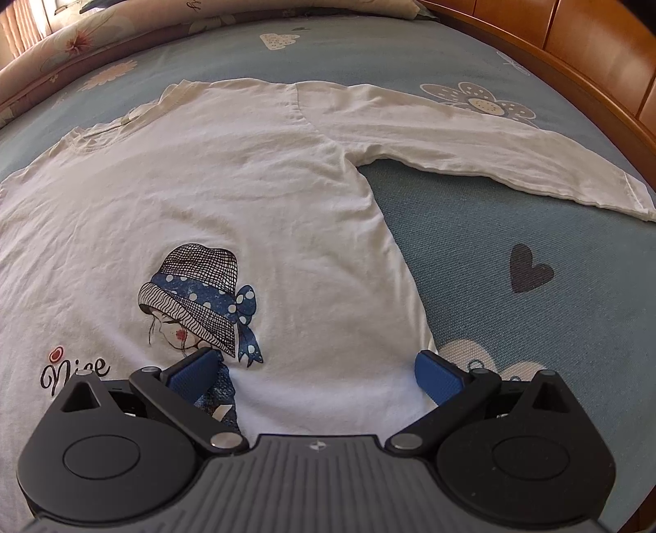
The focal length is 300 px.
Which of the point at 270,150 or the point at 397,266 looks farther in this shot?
the point at 270,150

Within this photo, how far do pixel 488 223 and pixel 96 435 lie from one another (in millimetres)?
227

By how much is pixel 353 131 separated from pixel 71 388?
0.808 ft

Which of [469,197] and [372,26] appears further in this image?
[372,26]

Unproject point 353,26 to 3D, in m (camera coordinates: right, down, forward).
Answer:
(0.078, -0.543, 0.480)

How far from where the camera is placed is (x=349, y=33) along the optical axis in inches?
17.29

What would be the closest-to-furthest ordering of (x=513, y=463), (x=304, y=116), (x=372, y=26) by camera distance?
(x=513, y=463)
(x=304, y=116)
(x=372, y=26)

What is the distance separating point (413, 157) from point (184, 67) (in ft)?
1.35

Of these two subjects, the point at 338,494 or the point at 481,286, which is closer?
the point at 338,494

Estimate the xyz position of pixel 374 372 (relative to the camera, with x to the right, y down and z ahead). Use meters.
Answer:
(0.027, 0.043, 0.138)

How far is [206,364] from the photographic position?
0.415 feet

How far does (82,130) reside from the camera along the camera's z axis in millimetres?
289

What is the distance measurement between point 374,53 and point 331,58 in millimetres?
79

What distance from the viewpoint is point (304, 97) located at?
10.77 inches

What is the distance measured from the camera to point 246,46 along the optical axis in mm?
401

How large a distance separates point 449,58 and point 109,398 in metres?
0.60

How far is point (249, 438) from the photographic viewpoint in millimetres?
122

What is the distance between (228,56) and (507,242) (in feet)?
1.53

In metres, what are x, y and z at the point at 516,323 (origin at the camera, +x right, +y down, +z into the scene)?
(0.115, 0.025, 0.148)

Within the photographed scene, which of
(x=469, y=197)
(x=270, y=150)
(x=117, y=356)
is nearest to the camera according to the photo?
(x=117, y=356)

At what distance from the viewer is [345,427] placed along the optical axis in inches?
4.93

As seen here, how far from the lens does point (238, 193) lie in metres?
0.20

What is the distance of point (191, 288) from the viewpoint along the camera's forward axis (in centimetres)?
16.0
